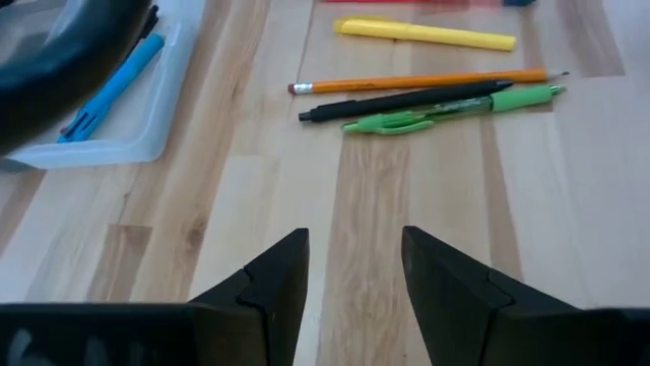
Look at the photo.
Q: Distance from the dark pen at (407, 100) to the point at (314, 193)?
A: 91 millimeters
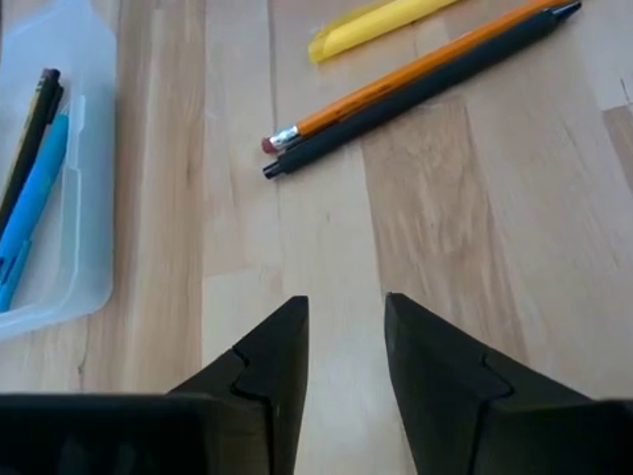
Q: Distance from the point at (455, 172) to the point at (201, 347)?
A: 136 millimeters
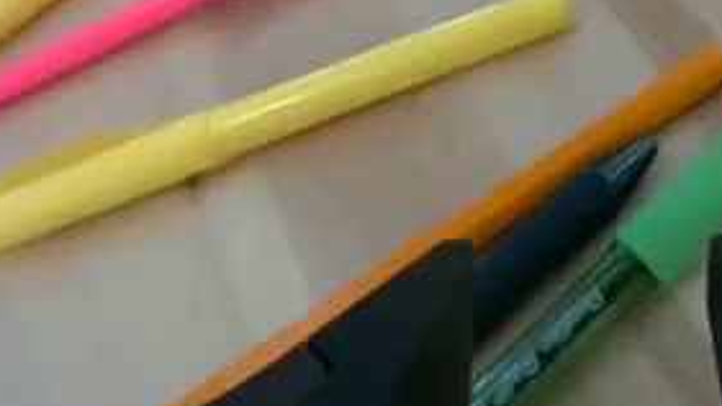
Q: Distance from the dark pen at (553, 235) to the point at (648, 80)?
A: 35 millimeters
